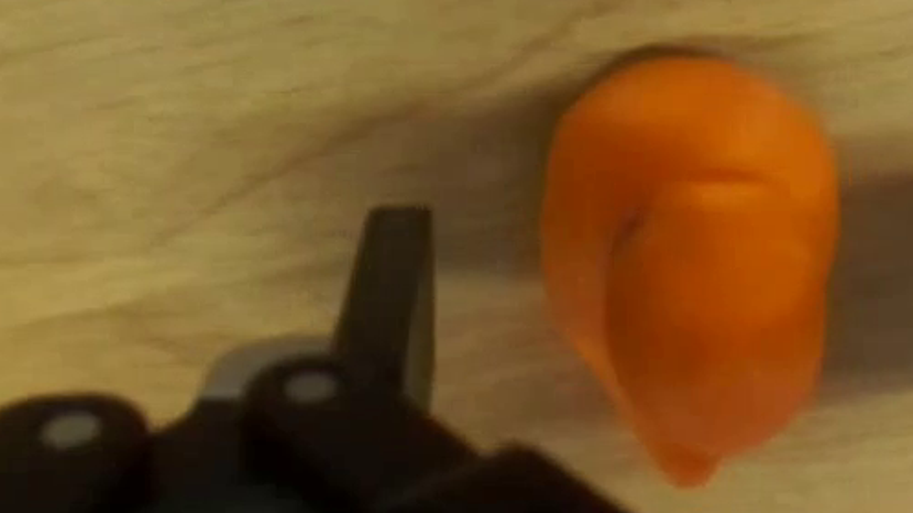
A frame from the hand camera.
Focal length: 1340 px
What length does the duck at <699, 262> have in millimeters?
49 mm
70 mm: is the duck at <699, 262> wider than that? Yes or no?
no
